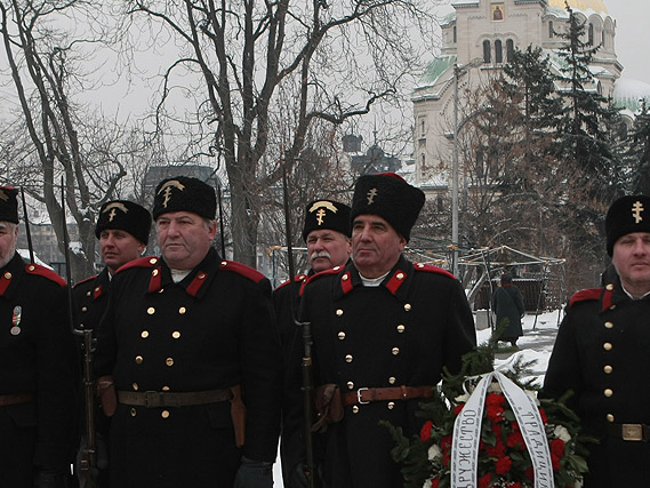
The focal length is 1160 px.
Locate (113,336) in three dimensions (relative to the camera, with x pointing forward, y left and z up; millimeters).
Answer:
(4880, 892, -391)

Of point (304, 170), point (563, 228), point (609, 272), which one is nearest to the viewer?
point (609, 272)

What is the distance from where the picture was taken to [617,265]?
14.2 ft

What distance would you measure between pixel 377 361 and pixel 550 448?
2.60 feet

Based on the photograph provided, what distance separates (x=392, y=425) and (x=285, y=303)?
168cm

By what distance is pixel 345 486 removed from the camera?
14.7ft

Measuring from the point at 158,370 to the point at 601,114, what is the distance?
45225 mm

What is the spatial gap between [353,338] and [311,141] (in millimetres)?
23514

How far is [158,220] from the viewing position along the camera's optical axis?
4.80 metres

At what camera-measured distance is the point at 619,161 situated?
48152 mm

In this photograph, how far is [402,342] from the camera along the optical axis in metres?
4.52

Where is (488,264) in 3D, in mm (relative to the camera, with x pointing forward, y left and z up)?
(27937, -3925, -496)

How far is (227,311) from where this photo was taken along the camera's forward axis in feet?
15.4

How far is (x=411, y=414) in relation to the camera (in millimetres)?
4490

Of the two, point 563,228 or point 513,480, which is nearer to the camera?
point 513,480

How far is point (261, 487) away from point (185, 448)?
0.34 m

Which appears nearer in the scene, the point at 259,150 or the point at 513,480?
the point at 513,480

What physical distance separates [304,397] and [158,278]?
816 millimetres

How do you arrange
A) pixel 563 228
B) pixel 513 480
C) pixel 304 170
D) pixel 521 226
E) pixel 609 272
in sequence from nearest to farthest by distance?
pixel 513 480 < pixel 609 272 < pixel 304 170 < pixel 521 226 < pixel 563 228

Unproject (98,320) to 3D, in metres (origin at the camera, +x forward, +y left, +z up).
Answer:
(5.62, 1.10, -0.37)

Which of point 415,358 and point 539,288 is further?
point 539,288

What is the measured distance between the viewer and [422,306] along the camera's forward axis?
15.1ft

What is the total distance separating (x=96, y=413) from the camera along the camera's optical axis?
4883 millimetres
